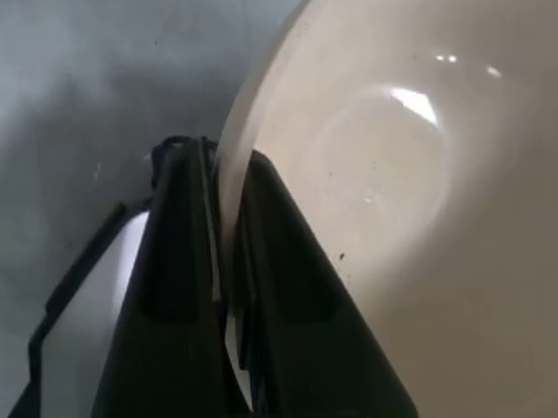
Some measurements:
1. Depth estimate for the surface at (12,176), please. Round it.
61 cm
2. Range to the surface at (188,125)? Round it.
68 cm
3. Along the viewing direction, how far away is the surface at (129,124)? Round it.
65 cm
4. Camera-to-surface at (181,127) range? Round it.
68 cm
5. If I drew a straight line from the surface at (129,124) to the surface at (51,275), how long would it be? Round it.
21 cm
6. I'd like the distance from the camera to the surface at (287,2). Round it.
71 cm
